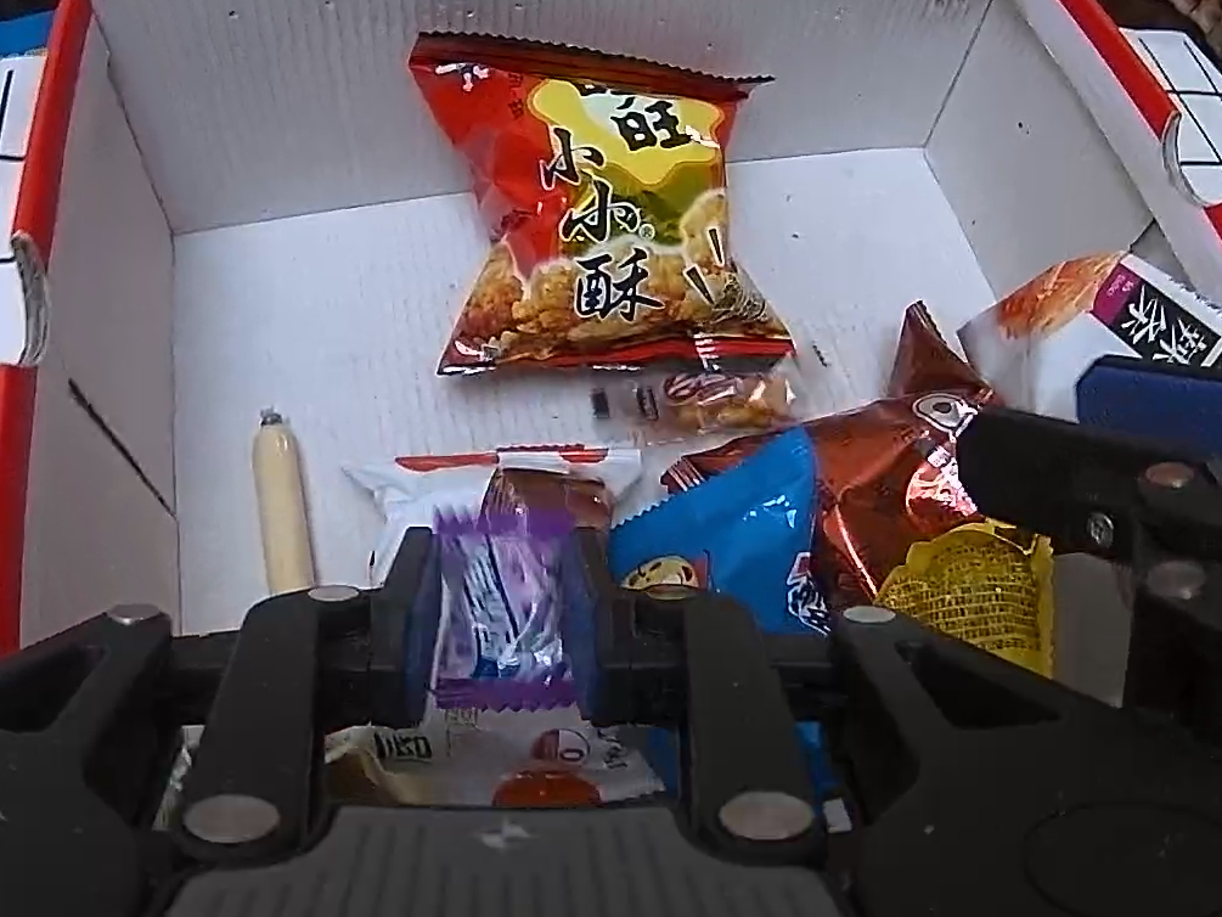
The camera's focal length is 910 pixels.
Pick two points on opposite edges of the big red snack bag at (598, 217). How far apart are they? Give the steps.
Physical span ≈ 8.6 cm
Endpoints: (586, 51), (610, 368)
Apparent span = √((610 - 586)² + (368 - 51)²) = 318 px
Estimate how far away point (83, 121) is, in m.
0.193
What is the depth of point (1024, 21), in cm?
23.4
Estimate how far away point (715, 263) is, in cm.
22.8
